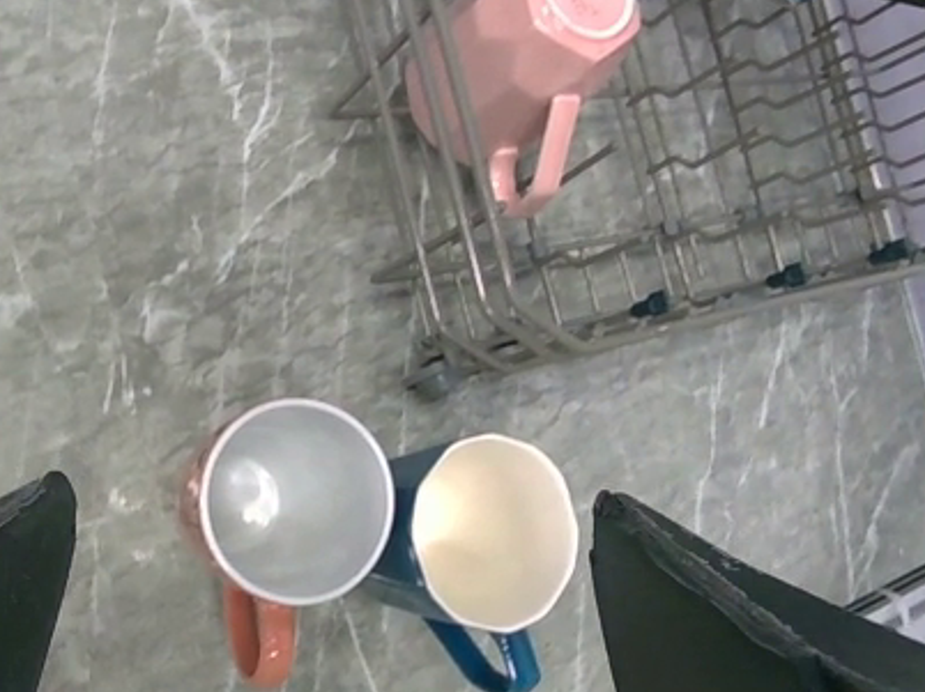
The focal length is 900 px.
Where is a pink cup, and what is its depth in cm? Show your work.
Pixel: (546, 24)
Endpoints: (452, 24), (588, 93)
Size in pixels = sqrt((588 - 452)^2 + (93 - 24)^2) = 153 px
Real size: about 6.9 cm
Depth = focal length * real size / size in pixels = 900 * 6.9 / 153 = 40.6 cm
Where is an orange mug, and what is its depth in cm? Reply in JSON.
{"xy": [286, 495], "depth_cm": 44.6}
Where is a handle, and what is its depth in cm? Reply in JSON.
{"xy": [516, 681], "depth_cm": 39.2}
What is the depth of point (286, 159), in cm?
48.6
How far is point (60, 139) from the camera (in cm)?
43.5
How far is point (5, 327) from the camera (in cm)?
41.4
